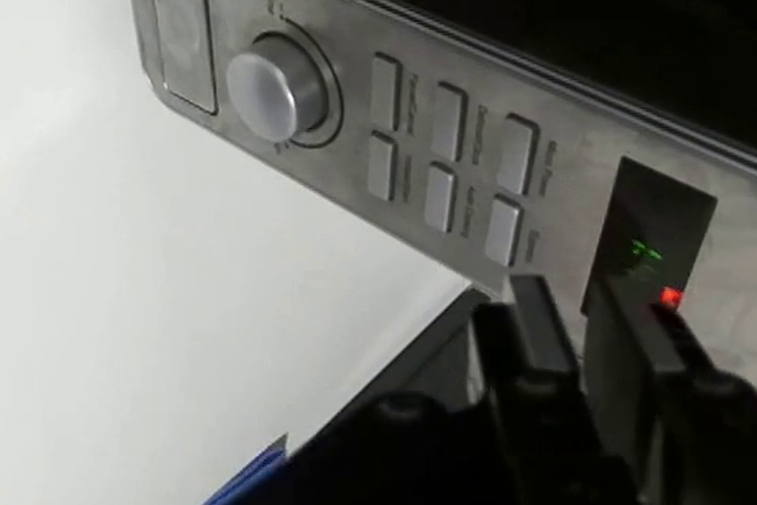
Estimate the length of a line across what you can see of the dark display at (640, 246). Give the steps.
Real size ~ 2.3 cm
Opposite edges: (602, 235), (695, 262)
Apparent size = sqrt((695 - 602)**2 + (262 - 235)**2) = 97 px
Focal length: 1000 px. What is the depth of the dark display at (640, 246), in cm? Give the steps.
Distance from the camera = focal length * real size / apparent size = 1000 * 2.3 / 97 = 23.7 cm
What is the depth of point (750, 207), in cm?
20.8
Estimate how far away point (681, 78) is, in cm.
20.3
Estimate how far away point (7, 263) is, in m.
0.340
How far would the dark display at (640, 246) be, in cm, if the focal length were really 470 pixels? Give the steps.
Distance from the camera = focal length * real size / apparent size = 470 * 2.3 / 97 = 11.1 cm
